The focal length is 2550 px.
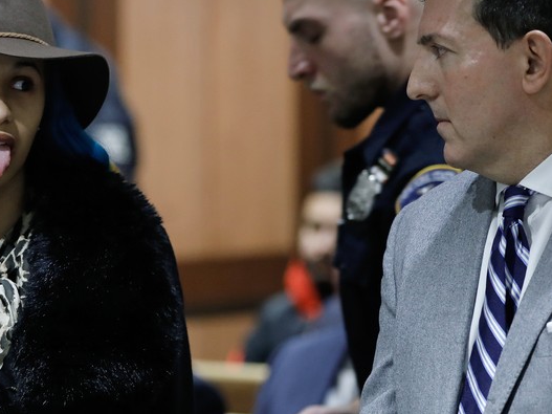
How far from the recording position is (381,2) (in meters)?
4.98

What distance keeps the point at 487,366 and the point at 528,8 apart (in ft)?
1.54

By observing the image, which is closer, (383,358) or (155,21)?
(383,358)

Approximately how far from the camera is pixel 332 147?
12.9 metres

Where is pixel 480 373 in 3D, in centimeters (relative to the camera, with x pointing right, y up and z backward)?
(27, -22, -337)

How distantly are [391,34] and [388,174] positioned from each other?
0.36 meters

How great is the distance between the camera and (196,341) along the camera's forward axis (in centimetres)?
1220

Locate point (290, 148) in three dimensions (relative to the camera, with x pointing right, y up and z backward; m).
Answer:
(0.07, 0.30, -12.92)

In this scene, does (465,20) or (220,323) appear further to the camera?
(220,323)

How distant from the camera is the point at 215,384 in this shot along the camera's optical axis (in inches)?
310

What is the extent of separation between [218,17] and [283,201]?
3.83 ft

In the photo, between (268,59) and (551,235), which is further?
(268,59)

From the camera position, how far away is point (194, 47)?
12.2 m

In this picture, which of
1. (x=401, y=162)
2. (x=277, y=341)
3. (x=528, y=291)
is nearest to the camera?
(x=528, y=291)

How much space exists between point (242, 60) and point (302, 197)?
86 cm

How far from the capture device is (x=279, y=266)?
12934 millimetres

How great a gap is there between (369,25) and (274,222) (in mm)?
7954

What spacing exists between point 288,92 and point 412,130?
318 inches

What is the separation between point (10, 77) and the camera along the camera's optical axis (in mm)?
3907

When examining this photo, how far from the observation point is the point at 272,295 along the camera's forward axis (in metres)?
12.8

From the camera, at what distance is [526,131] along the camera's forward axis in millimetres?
3358

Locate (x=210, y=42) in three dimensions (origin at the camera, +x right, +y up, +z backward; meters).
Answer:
(-0.32, 0.79, -12.27)

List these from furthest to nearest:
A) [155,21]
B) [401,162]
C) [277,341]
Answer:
[155,21], [277,341], [401,162]
